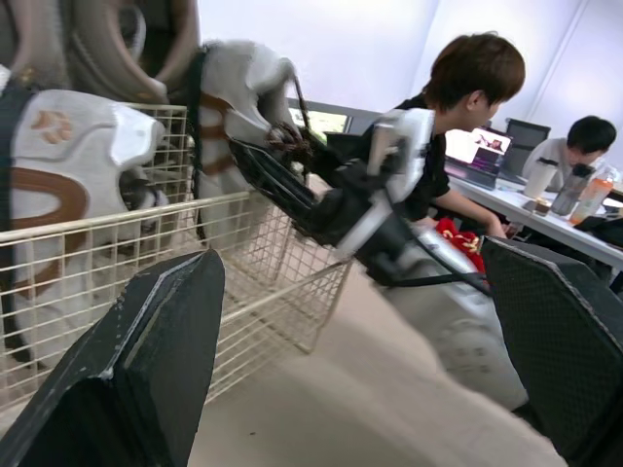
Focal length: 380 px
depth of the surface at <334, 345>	36.7 cm.
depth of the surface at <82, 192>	18.0 cm.
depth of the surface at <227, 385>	29.2 cm.
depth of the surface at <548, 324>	7.3 cm.
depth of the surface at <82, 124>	18.1 cm.
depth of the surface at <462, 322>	23.9 cm.
